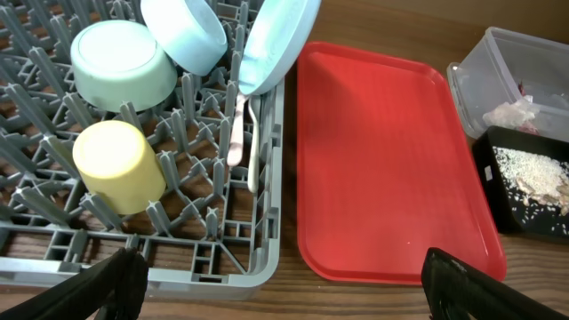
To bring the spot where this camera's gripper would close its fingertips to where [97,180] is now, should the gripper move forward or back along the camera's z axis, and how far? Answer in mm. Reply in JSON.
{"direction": "forward", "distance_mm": 143}

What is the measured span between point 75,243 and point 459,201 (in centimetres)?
50.8

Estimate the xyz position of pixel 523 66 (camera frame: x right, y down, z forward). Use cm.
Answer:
(48.3, -19.2, 57.7)

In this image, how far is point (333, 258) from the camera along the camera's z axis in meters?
0.360

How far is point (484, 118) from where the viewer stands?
1.698 ft

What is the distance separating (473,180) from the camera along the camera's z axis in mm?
457

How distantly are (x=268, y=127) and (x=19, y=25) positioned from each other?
0.340 m

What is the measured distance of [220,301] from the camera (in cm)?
31.0

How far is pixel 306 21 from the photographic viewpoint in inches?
11.33

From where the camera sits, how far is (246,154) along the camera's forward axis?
15.42 inches

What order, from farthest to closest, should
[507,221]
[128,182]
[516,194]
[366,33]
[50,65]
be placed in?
1. [366,33]
2. [516,194]
3. [507,221]
4. [50,65]
5. [128,182]

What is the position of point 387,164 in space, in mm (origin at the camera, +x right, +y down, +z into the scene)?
(159, 4, 448)

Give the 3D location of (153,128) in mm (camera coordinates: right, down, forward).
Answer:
(-177, -44, 387)

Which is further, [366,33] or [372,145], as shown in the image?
[366,33]

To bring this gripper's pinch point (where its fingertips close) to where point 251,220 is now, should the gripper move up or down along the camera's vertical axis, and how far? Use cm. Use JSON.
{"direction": "down", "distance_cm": 3.9}

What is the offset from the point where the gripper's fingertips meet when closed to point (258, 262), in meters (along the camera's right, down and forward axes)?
(-0.027, 0.073, 0.207)

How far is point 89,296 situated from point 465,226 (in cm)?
48.1

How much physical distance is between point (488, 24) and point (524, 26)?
9.8 cm

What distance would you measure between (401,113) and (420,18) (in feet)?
1.063

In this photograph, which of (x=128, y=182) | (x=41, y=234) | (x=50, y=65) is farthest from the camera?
(x=50, y=65)

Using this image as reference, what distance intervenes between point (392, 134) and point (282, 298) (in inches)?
12.20

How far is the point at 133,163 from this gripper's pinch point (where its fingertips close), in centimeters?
19.8

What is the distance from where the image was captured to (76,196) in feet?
1.041

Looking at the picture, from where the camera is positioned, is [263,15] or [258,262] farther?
[263,15]

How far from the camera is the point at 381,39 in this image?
1.965 ft

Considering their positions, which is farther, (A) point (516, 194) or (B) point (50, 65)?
(A) point (516, 194)

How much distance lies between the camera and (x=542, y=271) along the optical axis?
42.0 cm
